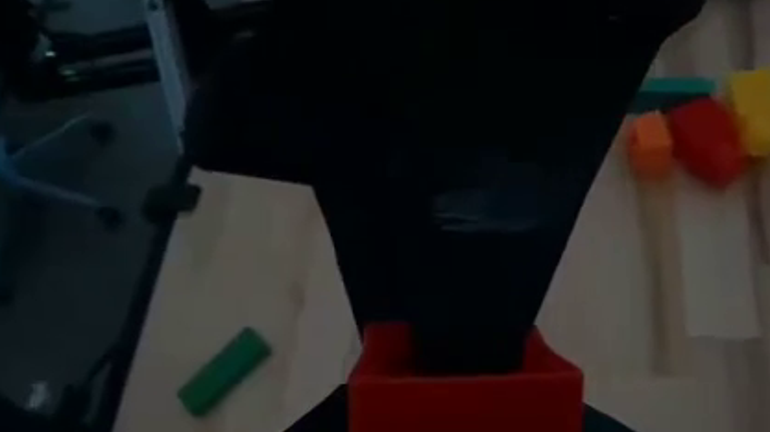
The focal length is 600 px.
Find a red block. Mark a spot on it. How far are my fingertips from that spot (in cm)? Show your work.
Where the fingertips would meet: pixel (455, 407), depth ~ 10.9 cm
Red block: pixel (708, 146), depth ~ 41.3 cm
Forward = object depth - fingertip depth = 41.3 - 10.9 = 30.4 cm
Right of the fingertips ~ 20.5 cm
Down from the fingertips ~ -12.9 cm
Total distance = sqrt(forward**2 + right**2 + down**2) = sqrt(30.4**2 + 20.5**2 + (-12.9)**2) = 38.9 cm
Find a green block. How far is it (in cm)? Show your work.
Position in the image: (244, 355)
Edges: (186, 408), (261, 337)
Size in the image = sqrt((261 - 186)**2 + (408 - 337)**2) = 103 px
Real size ~ 7.9 cm
Depth = focal length * real size / size in the image = 600 * 7.9 / 103 = 46.0 cm
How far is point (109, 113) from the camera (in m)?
0.678
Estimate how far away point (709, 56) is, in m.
0.474
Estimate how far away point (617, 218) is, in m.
0.436
